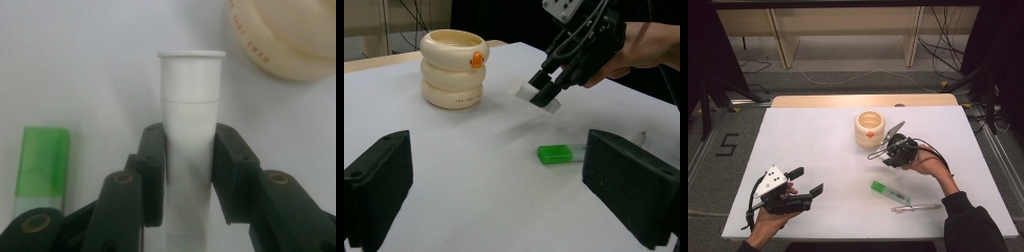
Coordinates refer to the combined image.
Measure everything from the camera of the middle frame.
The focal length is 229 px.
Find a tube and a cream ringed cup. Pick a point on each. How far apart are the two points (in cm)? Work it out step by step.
Tube: at (524, 90), depth ≈ 29.9 cm
Cream ringed cup: at (452, 67), depth ≈ 31.4 cm
Difference in the image plane ≈ 10.1 cm
Depth difference = 31.4 - 29.9 = 1.5 cm
Total distance = √(difference in the image plane² + depth difference²) = √(10.1² + 1.5²) = 10.2 cm
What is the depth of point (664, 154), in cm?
34.4
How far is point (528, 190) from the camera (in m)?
0.26
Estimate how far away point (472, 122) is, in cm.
34.4
